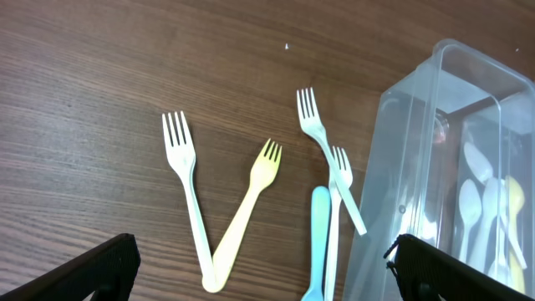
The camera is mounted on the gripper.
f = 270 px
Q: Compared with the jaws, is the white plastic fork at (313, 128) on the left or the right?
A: Right.
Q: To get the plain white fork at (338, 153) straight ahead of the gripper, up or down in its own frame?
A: Down.
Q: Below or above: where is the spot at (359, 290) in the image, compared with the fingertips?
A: Below.
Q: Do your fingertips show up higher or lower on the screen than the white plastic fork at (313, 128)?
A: Lower.
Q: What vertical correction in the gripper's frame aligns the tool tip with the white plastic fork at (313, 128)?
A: 4.1 centimeters down.
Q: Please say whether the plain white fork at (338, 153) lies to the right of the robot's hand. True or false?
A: True.
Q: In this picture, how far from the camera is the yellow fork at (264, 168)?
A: 27.9 centimeters.
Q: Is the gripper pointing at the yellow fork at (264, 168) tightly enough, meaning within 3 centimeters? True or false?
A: False.
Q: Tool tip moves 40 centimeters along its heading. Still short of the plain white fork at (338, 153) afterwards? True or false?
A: False.
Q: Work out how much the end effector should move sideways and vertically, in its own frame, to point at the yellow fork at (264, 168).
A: 0.3 centimeters left and 6.7 centimeters down.
